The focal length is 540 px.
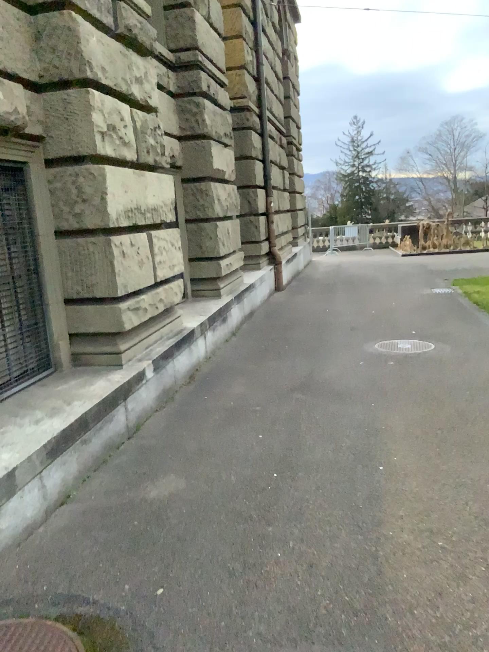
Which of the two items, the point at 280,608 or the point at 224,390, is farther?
the point at 224,390

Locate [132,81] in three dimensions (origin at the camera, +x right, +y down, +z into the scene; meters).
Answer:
(-0.92, -1.97, 4.51)

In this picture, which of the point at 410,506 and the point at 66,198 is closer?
the point at 410,506

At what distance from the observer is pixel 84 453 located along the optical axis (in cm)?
326

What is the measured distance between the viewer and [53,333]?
160 inches

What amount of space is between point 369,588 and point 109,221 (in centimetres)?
309

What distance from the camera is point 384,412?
420 centimetres

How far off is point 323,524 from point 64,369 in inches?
93.1

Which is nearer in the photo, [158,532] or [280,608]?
[280,608]

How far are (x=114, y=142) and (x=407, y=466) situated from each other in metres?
3.14

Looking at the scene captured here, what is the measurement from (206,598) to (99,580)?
48 centimetres

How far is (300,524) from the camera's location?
2.69 m

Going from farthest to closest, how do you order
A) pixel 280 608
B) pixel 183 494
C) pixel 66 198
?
pixel 66 198
pixel 183 494
pixel 280 608

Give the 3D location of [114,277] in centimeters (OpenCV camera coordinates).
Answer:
(-99, -32, 415)

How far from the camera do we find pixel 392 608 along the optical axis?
2094 mm

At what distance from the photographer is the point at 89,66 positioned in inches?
152

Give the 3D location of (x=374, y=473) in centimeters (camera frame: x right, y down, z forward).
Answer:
(77, 91, 320)

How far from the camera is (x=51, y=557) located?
249 centimetres

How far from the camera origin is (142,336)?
189 inches

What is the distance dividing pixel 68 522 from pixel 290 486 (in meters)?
1.21

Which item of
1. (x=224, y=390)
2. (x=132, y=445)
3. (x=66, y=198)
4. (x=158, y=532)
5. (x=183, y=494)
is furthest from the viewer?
(x=224, y=390)

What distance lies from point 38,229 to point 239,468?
2.23 m

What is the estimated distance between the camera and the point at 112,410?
368 centimetres
